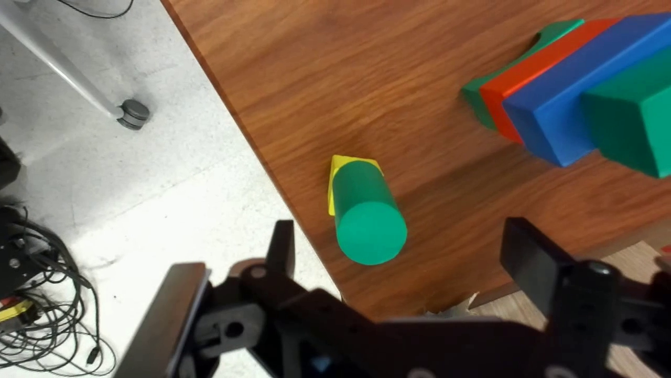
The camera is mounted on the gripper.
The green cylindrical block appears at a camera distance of 15.1 cm.
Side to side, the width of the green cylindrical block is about 2.6 cm.
